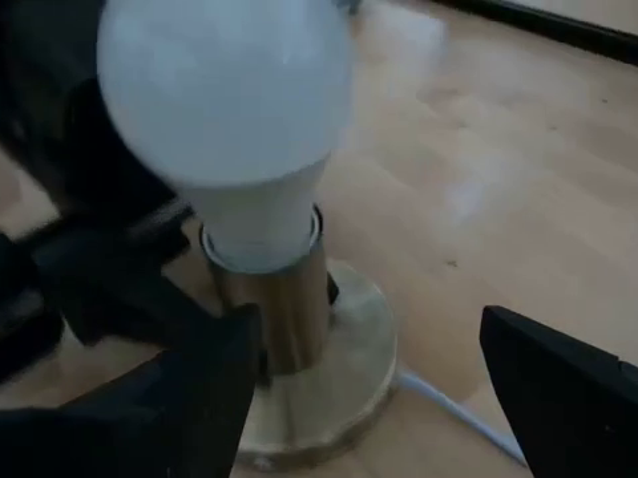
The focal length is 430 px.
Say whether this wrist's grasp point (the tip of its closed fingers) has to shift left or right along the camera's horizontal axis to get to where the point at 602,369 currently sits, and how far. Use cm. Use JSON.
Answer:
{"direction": "right", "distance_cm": 3.1}

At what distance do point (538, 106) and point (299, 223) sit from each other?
30.8 cm

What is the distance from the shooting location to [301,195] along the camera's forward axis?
10.6 cm

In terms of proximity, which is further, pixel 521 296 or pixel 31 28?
pixel 521 296

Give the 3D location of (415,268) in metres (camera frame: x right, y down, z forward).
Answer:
(0.051, 0.016, 0.229)

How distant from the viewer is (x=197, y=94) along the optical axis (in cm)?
8.6

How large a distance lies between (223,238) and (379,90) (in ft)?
1.007

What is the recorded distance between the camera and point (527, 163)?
289 mm

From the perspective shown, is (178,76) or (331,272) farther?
(331,272)

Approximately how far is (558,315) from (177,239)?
0.607 feet

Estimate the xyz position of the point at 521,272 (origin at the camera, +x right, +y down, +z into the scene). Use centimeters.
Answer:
(10.5, 1.8, 22.0)

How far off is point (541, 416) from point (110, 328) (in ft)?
0.515

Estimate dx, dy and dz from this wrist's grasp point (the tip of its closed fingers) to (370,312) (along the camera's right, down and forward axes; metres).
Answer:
(0.008, 0.013, 0.080)

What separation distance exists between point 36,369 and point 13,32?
14.8cm

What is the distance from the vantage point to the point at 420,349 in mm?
193

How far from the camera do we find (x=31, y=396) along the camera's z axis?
19.4 cm

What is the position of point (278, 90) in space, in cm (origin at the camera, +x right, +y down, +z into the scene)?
(-0.8, -3.0, 8.8)

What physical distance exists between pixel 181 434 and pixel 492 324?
2.77 inches

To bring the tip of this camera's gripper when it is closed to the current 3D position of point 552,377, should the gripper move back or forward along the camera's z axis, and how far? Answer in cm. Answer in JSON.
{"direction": "back", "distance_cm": 3.4}

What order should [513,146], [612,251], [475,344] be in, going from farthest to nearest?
[513,146], [612,251], [475,344]

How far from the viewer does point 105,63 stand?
0.292 feet

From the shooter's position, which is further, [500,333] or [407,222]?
[407,222]

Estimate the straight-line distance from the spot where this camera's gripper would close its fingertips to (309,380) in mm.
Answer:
71

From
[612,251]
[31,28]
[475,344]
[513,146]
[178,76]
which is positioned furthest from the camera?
[513,146]

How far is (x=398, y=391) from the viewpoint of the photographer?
0.180 meters

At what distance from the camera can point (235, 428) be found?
8.2 centimetres

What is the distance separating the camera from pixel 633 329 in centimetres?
19.1
